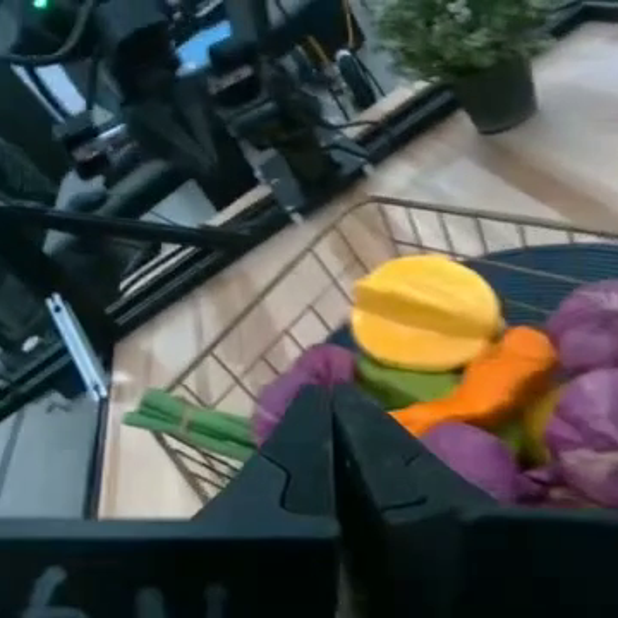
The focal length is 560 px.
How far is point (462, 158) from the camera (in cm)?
60.6
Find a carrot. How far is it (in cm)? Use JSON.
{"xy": [507, 376], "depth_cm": 28.7}
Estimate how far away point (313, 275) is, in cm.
60.4
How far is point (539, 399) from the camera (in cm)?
28.4
